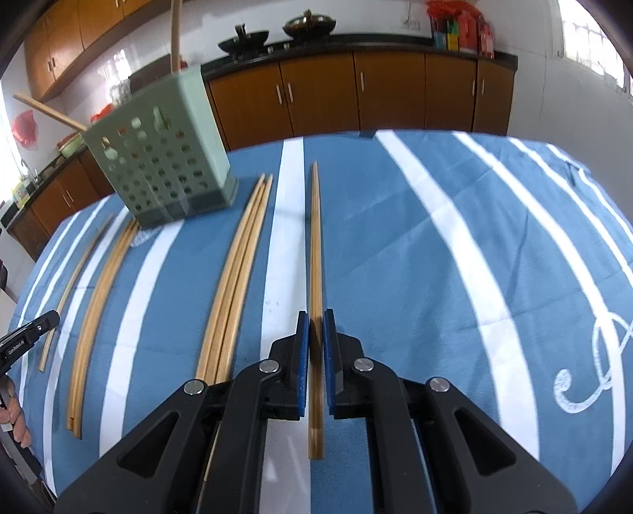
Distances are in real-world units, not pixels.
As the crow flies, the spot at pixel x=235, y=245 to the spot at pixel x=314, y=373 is 11.7 cm.
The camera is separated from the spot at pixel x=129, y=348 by 13.6 cm.
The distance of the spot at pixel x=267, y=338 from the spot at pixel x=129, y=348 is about 11.6 cm.
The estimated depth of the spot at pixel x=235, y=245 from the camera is 18.4 cm.
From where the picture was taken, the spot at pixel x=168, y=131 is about 15.9 cm away.
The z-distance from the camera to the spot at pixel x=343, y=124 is 121.5 cm.
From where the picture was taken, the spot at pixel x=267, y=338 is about 13.6 cm away.
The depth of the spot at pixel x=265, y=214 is 21.3 cm.
